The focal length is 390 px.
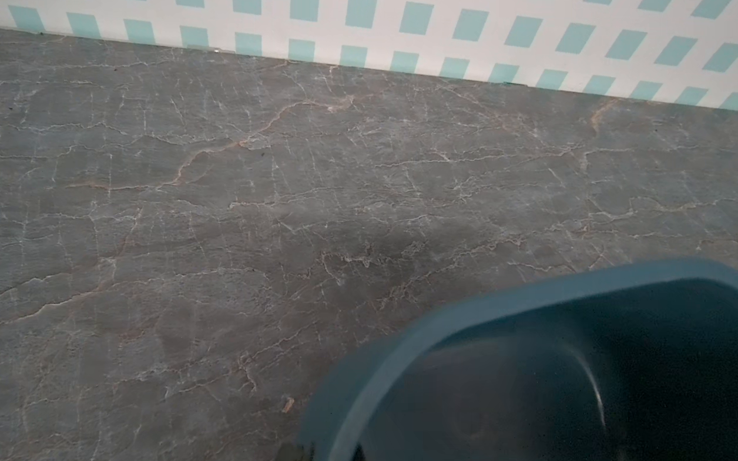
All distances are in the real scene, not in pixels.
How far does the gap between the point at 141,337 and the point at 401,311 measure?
6.41 inches

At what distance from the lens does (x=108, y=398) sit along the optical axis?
7.52 inches

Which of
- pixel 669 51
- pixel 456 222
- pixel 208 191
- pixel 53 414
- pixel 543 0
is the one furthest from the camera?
pixel 669 51

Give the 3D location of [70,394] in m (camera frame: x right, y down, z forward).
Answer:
(-0.160, 0.083, 0.187)

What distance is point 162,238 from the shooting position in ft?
0.837

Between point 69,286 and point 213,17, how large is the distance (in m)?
0.307

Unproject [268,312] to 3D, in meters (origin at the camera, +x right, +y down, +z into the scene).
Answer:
(-0.065, 0.049, 0.242)

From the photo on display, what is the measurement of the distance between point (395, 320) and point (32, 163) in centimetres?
29.1

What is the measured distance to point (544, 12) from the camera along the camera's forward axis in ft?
1.457

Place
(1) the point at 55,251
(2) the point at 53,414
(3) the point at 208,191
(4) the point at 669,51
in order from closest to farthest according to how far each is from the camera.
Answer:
(2) the point at 53,414 → (1) the point at 55,251 → (3) the point at 208,191 → (4) the point at 669,51

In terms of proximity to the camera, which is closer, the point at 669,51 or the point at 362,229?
the point at 362,229

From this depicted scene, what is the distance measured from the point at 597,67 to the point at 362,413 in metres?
0.537

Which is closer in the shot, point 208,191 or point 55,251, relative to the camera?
point 55,251

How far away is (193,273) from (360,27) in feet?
1.028

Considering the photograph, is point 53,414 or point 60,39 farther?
point 60,39

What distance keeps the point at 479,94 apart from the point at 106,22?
0.403m

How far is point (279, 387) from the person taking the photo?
217 millimetres

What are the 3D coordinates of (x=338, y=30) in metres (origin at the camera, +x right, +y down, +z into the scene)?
(-0.036, -0.201, 0.432)

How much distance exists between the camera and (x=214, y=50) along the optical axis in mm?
418

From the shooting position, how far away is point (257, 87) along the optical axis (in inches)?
14.71

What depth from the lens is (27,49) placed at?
340mm

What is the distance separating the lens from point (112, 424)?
7.26 inches

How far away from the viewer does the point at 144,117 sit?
32.0cm
